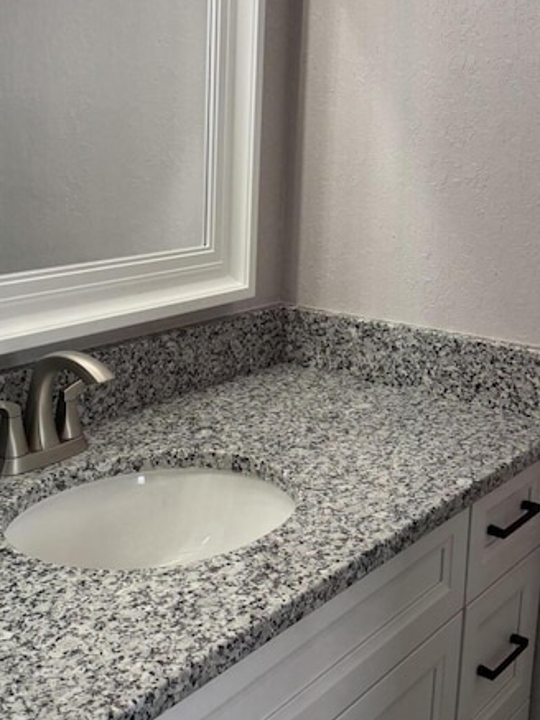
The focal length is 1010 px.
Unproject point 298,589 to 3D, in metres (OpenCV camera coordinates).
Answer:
(0.03, 0.23, 1.04)

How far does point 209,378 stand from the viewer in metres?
1.73

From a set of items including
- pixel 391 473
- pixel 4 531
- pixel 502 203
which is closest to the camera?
pixel 4 531

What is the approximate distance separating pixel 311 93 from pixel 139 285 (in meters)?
0.50

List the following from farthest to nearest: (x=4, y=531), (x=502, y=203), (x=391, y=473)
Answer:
1. (x=502, y=203)
2. (x=391, y=473)
3. (x=4, y=531)

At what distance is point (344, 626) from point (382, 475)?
0.25 m

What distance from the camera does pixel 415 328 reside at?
1.74 meters

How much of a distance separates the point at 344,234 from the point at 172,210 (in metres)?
0.34

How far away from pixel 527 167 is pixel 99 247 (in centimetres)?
67

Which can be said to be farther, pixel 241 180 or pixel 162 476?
pixel 241 180

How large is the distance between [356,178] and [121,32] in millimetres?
495

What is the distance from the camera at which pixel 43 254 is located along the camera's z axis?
55.6 inches

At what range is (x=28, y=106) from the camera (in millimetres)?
1361

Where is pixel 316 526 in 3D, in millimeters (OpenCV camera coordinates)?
(54, 193, 1194)

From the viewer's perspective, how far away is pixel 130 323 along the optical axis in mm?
1527

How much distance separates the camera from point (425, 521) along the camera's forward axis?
124cm

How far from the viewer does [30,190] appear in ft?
4.54

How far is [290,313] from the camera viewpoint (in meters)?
1.88

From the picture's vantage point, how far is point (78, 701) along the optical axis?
0.83 meters

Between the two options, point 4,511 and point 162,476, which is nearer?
point 4,511

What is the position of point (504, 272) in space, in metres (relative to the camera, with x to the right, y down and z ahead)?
(0.37, -0.14, 1.63)

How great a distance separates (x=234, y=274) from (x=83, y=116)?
16.1 inches

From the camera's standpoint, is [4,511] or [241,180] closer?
[4,511]
